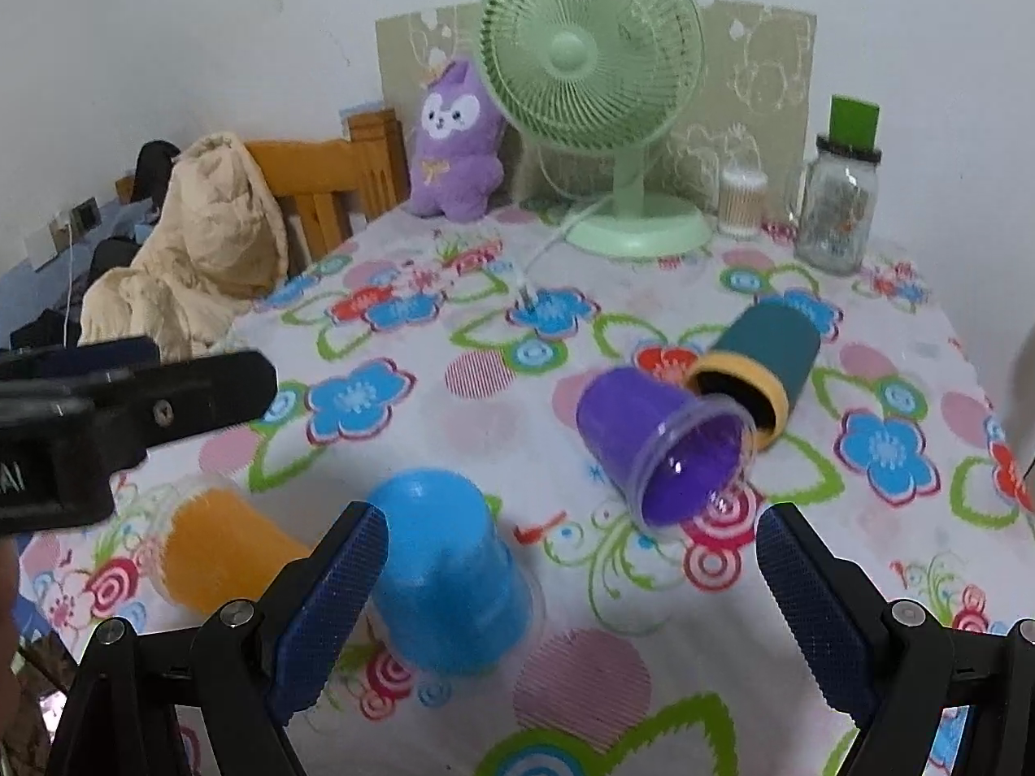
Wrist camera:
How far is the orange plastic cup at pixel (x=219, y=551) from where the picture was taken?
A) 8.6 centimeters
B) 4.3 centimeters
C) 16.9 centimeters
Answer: C
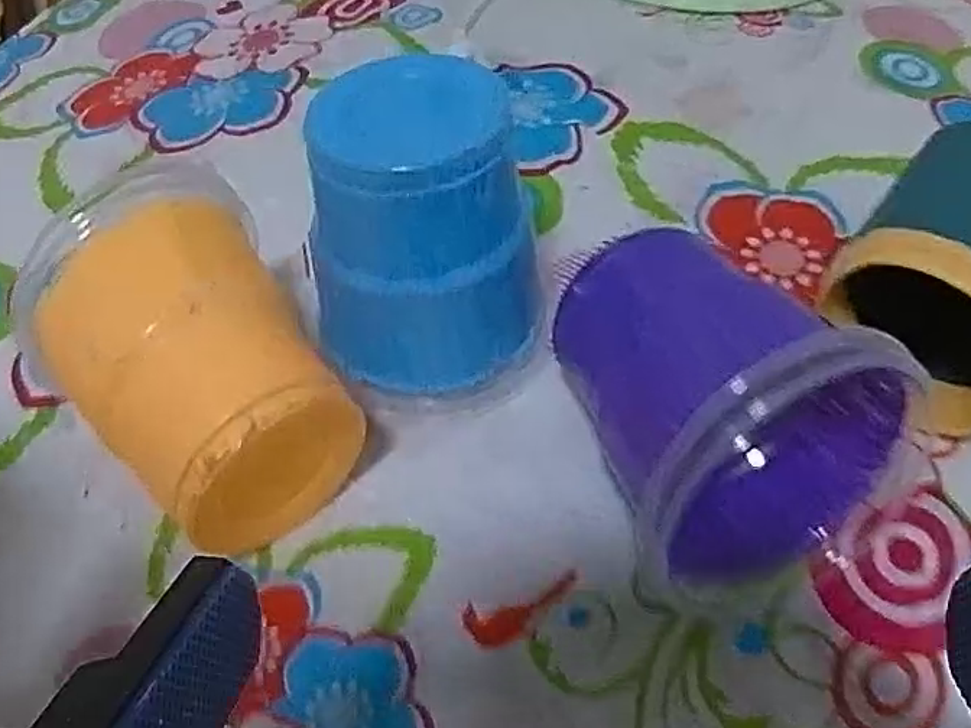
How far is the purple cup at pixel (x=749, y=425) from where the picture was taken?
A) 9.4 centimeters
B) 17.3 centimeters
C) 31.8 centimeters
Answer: B
